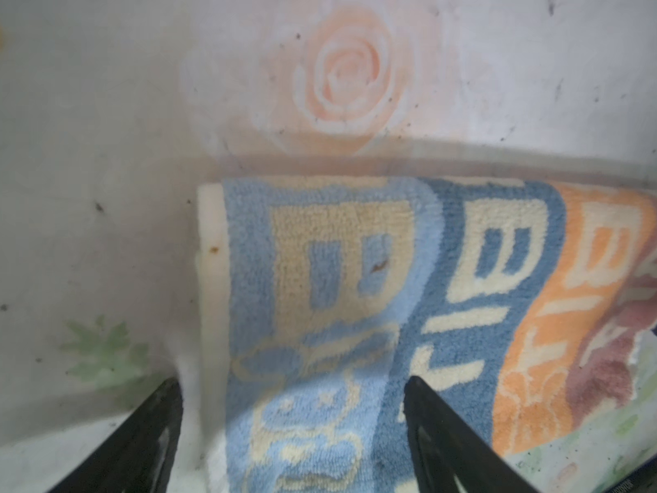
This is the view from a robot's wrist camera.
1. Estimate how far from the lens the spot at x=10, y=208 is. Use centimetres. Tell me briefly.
The depth of the spot at x=10, y=208 is 5.9 cm.
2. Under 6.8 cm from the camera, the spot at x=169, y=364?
No.
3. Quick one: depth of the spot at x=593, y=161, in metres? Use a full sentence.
In this image, the depth of the spot at x=593, y=161 is roughly 0.151 m.
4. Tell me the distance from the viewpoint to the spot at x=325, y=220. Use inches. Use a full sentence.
From the viewpoint of this photo, the spot at x=325, y=220 is 2.8 in away.
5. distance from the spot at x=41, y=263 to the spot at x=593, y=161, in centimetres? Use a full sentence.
The segment joining the spot at x=41, y=263 and the spot at x=593, y=161 has a length of 22.6 cm.
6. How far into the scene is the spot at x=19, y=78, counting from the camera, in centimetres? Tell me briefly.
The spot at x=19, y=78 sits 5.3 cm from the camera.
